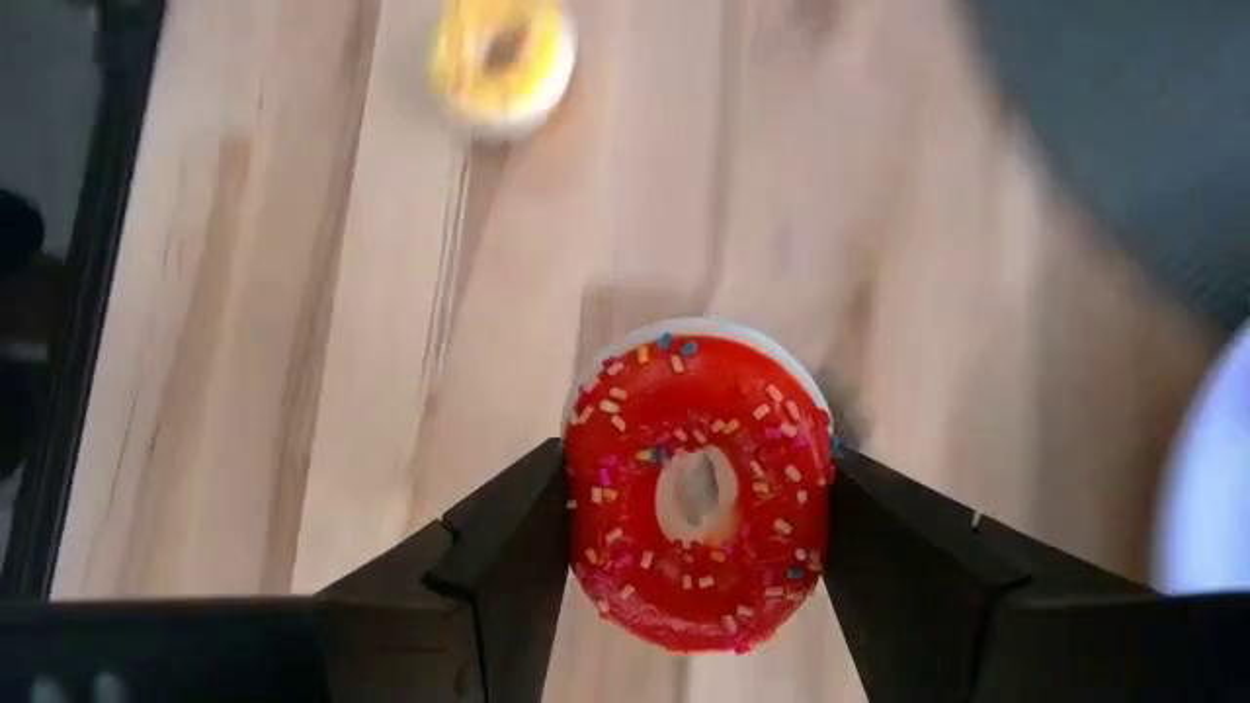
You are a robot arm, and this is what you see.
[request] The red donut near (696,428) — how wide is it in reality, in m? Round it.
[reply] 0.04m
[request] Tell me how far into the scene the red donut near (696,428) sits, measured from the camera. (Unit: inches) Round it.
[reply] 4in
